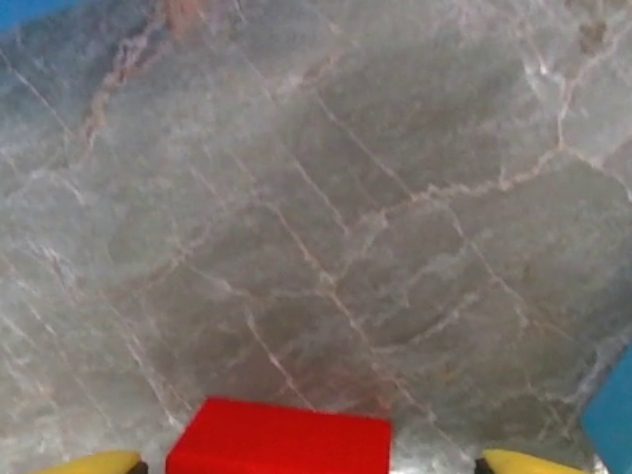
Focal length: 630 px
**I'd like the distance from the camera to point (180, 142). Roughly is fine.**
99 millimetres.

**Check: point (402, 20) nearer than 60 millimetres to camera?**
No.

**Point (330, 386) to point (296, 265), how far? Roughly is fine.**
21 millimetres.

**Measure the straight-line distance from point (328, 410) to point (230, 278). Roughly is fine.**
27 millimetres.

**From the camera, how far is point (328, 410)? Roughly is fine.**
103 millimetres.

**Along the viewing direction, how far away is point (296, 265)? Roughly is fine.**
100 millimetres.

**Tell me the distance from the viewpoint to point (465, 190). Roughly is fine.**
94 millimetres.

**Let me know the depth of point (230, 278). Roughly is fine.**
101 millimetres.

